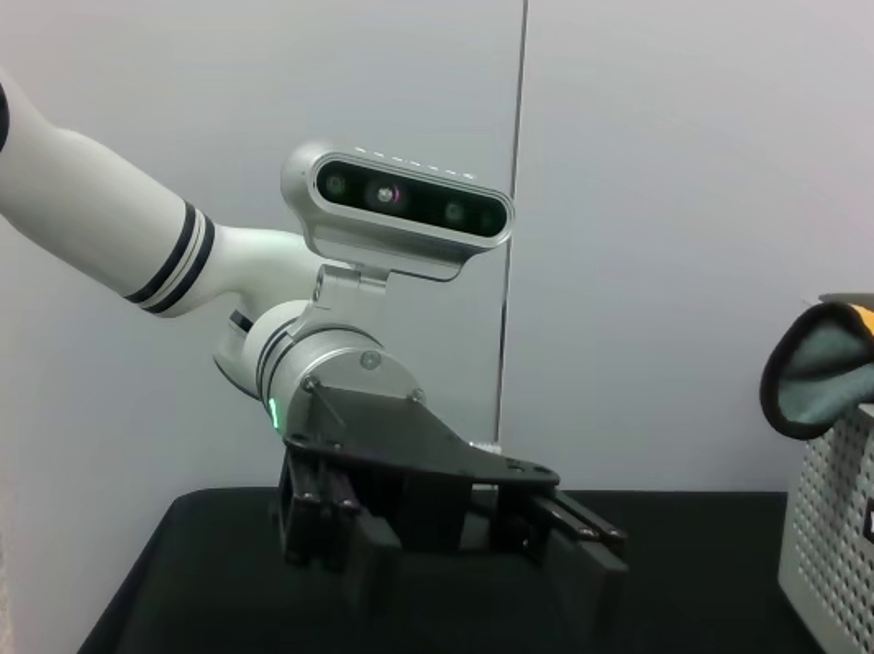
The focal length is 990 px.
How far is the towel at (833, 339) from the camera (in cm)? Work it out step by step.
Real size ≈ 6.1 cm
Edge pixels: (829, 299), (842, 415)
Size in the image = √((842 - 829)² + (415 - 299)²) = 117 px
Distance from the camera = focal length · real size / size in the image = 990 · 6.1 / 117 = 51.6 cm
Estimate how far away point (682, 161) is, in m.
0.734
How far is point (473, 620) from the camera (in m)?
0.586
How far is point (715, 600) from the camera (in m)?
0.632
